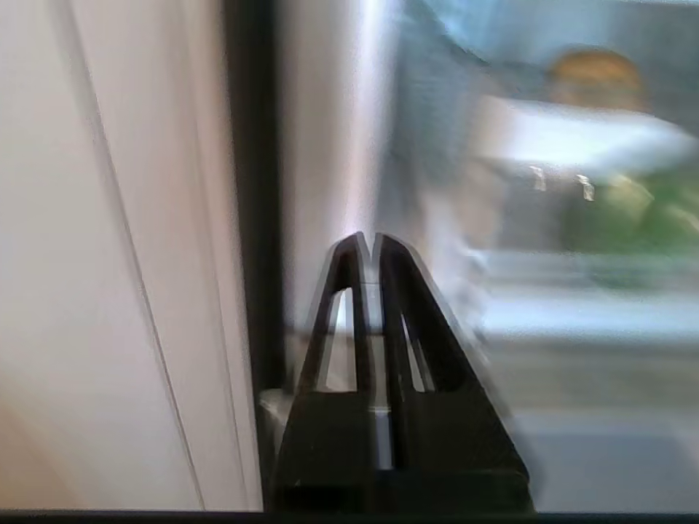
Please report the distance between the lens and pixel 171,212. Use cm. 26.4
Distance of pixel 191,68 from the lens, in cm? 21.4
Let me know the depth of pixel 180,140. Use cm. 23.6
